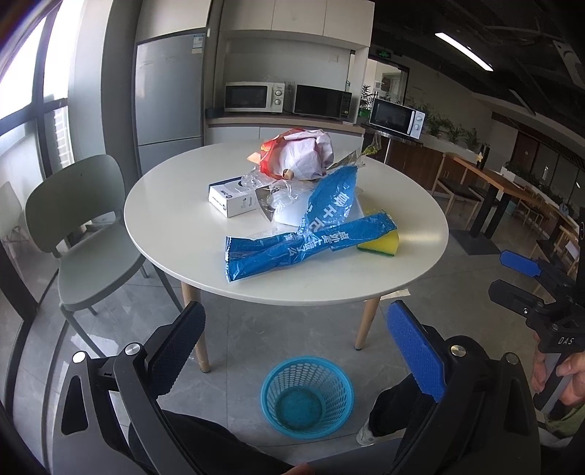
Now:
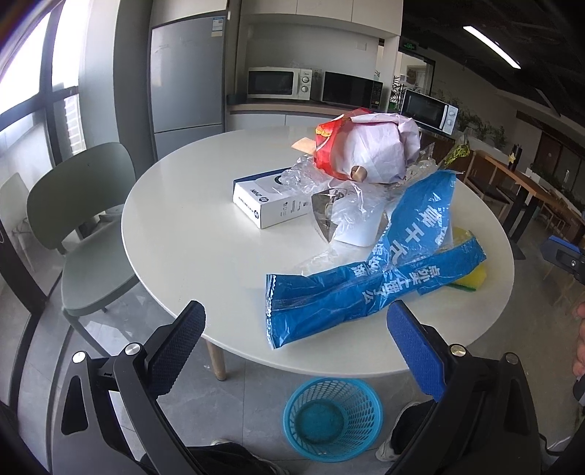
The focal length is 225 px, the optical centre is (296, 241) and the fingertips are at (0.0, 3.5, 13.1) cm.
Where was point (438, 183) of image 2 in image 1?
[347, 176]
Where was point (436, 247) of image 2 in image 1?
[343, 219]
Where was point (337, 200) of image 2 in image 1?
[274, 192]
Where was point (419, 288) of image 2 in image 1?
[331, 246]
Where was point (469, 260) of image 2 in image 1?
[375, 228]
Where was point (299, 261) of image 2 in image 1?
[250, 234]
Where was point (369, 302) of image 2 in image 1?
[292, 255]
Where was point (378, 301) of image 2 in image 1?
[300, 255]
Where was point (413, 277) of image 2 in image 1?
[324, 238]
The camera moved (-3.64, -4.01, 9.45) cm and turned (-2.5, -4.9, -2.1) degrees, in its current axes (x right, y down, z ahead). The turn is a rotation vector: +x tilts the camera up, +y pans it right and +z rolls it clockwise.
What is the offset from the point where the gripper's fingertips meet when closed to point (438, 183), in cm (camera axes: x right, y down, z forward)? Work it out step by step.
Match in image 1: (347, 176)
Lens distortion: too large to triangulate
Estimated depth ≈ 15.9 cm
Right of the camera ≈ 12.1 cm
Down from the camera ≈ -4.9 cm
From the fingertips = (right, down, depth) − fingertips = (12.1, -4.9, 15.9) − (0.0, 3.5, 13.1) = (12.1, -8.4, 2.8) cm
Between the fingers? no
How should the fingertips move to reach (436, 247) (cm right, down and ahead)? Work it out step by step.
Match in image 1: (343, 219)
Lens distortion: too large to triangulate
Estimated depth ≈ 16.2 cm
Right of the camera ≈ 11.7 cm
Down from the camera ≈ 0.5 cm
From the fingertips = (right, down, depth) − fingertips = (11.7, 0.5, 16.2) − (0.0, 3.5, 13.1) = (11.7, -3.0, 3.1) cm
Between the fingers? no
